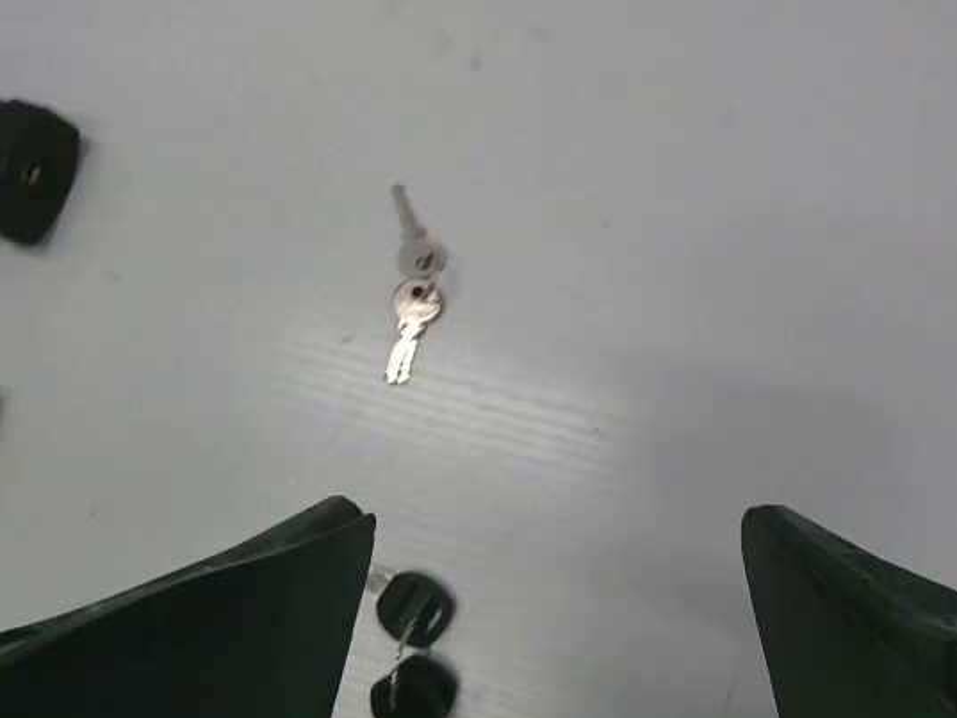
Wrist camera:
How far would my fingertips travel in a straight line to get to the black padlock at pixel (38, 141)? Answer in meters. 0.286 meters.
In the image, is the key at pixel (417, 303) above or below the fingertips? Above.
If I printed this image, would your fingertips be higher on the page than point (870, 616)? Yes.
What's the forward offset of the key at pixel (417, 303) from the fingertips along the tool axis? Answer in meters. 0.141 meters.
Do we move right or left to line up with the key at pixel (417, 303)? Left.
